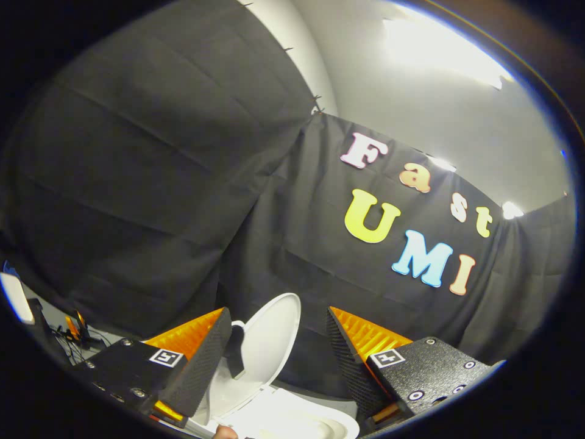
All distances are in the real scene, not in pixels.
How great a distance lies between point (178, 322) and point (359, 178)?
1.465 metres

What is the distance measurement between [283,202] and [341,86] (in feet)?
9.016

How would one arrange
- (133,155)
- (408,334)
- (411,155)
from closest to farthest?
(133,155), (408,334), (411,155)

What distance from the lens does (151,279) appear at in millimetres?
709

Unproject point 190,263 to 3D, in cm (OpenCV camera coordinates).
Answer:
(-50.1, 24.6, 87.0)

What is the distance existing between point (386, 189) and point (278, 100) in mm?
897

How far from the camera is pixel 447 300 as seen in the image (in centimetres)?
85.5

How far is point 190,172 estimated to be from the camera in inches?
29.33

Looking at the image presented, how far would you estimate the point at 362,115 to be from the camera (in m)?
2.709

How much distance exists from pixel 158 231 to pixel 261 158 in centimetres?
69.5

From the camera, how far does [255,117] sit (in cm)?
90.2

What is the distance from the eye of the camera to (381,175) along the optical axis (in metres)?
1.145

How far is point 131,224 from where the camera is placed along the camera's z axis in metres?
0.595

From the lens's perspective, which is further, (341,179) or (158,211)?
(341,179)

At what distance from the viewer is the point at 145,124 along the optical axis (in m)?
0.477

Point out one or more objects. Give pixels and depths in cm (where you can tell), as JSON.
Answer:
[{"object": "toilet lid", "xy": [272, 341]}, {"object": "white toilet seat", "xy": [290, 418]}, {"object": "pale ceiling", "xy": [406, 110], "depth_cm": 211.6}]

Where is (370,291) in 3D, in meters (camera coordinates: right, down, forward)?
(0.424, 0.438, 0.949)

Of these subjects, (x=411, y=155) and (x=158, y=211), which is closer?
(x=158, y=211)
